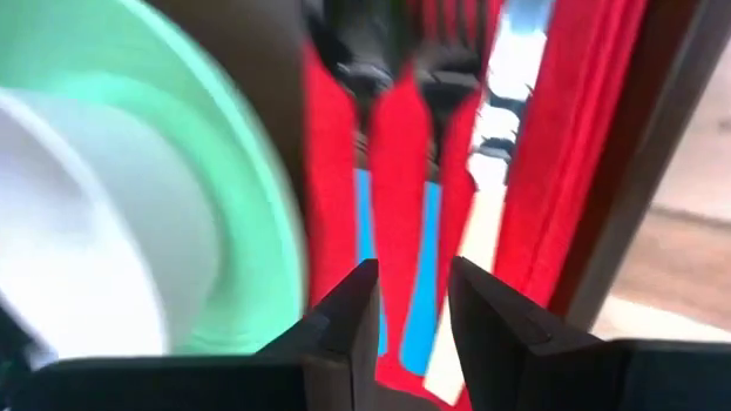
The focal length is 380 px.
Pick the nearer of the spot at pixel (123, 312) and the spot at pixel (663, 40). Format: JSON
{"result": "spot at pixel (663, 40)"}
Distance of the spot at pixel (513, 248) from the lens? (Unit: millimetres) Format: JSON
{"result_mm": 149}
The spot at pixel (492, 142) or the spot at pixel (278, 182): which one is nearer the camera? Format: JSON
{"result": "spot at pixel (492, 142)"}
